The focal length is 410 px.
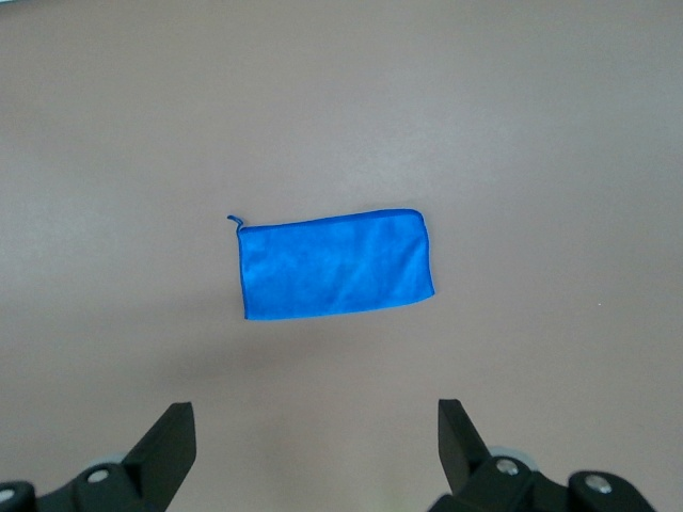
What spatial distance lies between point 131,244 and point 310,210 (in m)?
0.286

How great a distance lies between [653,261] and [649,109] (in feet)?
0.768

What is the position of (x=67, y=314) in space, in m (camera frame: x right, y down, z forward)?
(-0.444, 0.091, 0.658)

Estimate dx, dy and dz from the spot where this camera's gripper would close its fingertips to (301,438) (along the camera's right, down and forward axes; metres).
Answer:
(-0.059, 0.239, 0.513)

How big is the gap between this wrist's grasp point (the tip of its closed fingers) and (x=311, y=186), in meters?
0.503

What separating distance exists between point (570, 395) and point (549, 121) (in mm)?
438

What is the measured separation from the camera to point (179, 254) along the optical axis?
25.49 inches

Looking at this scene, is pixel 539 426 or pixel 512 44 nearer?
pixel 512 44

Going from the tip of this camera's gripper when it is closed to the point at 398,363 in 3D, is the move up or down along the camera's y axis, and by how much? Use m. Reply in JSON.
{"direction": "down", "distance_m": 0.110}

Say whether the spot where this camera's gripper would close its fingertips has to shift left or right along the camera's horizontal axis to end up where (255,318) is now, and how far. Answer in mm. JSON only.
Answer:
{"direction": "left", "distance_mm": 130}

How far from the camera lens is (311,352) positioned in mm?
662

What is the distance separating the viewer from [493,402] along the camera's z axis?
0.669 metres

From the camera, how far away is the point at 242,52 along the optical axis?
615 millimetres

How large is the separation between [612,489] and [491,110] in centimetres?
61.7

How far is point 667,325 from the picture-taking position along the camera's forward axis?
2.147ft

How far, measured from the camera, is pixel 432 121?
2.044 ft

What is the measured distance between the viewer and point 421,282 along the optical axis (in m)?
0.646

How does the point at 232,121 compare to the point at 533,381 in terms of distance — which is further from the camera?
the point at 533,381

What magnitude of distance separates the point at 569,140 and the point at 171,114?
60.8 cm

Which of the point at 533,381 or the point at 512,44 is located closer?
the point at 512,44

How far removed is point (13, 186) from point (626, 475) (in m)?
1.096

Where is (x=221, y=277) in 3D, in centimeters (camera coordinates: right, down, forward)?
(-19.3, 3.2, 65.1)

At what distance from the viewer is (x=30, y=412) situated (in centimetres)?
67.4

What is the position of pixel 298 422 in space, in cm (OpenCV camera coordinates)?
(-7.5, 27.1, 67.4)

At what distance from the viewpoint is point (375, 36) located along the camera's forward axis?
61.1 centimetres
